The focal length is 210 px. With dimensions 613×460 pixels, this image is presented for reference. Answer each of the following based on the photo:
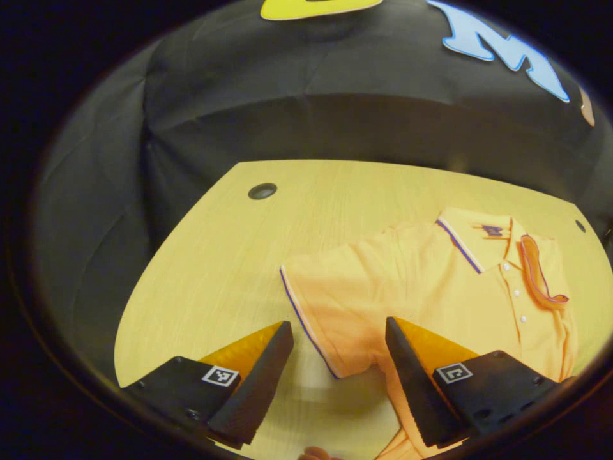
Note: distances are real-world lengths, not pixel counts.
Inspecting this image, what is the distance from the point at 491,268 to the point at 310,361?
9.90 inches

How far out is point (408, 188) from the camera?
13.26 inches

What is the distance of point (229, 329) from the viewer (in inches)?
6.99

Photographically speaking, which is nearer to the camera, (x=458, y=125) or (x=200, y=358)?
(x=200, y=358)

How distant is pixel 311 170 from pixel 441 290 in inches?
13.65

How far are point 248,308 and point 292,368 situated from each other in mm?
83

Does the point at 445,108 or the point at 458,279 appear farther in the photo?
the point at 445,108

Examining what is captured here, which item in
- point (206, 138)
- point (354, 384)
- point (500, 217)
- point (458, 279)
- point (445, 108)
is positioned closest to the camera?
point (354, 384)

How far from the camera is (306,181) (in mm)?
380

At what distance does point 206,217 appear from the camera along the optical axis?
330 mm

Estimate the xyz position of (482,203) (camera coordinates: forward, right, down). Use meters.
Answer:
(0.286, 0.339, -0.062)

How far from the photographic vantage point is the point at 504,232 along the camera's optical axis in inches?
8.40

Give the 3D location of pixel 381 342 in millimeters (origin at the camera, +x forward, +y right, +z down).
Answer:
(150, 64, 117)

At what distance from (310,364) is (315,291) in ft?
0.28

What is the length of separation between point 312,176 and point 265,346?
35.3 centimetres

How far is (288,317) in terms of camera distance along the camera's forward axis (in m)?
0.18

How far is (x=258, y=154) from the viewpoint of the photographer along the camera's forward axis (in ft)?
1.63

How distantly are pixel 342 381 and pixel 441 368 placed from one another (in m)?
0.11

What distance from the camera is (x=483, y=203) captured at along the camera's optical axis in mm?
286

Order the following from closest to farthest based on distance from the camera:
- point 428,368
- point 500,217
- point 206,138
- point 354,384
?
point 428,368 < point 354,384 < point 500,217 < point 206,138

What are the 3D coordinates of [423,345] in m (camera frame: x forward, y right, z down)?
(0.087, 0.065, 0.078)

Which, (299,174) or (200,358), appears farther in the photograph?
(299,174)

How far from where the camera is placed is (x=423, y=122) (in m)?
0.33
